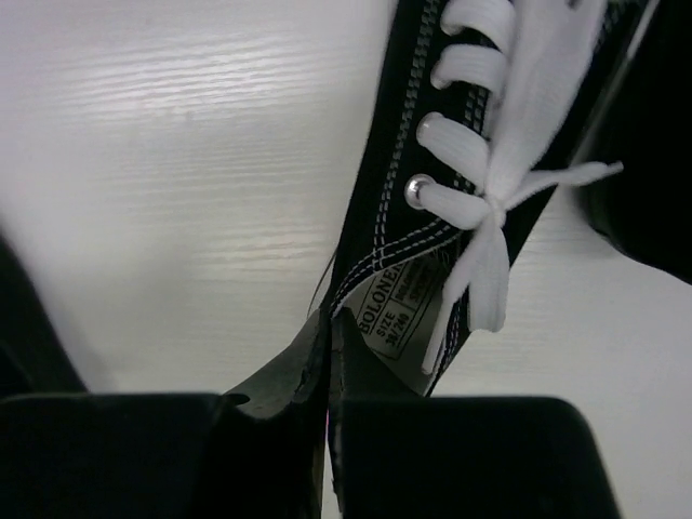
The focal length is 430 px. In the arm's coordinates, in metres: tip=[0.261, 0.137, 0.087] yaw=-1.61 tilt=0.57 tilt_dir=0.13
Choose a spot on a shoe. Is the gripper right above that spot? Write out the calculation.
Shoe: pixel (498, 87)
Where the gripper would land: (351, 263)
Error right in the image ≈ 0.049 m
Error up in the image ≈ 0.073 m
Image right, in the arm's axes = (cos(yaw), sin(yaw)) = (cos(-1.61), sin(-1.61)) = (-0.039, -0.999)
Image up, in the arm's axes = (-sin(yaw), cos(yaw)) = (0.999, -0.039)
Move = error right × image right + error up × image up = 0.049 × (-0.039, -0.999) + 0.073 × (0.999, -0.039) = (0.071, -0.052) m
Target = tip + move = (0.261, 0.137) + (0.071, -0.052) = (0.332, 0.085) m
Length of the move = √(0.071² + (-0.052)²) = 0.088 m
Lined up (within 0.02 m)? 0.088 ≥ 0.02, so no
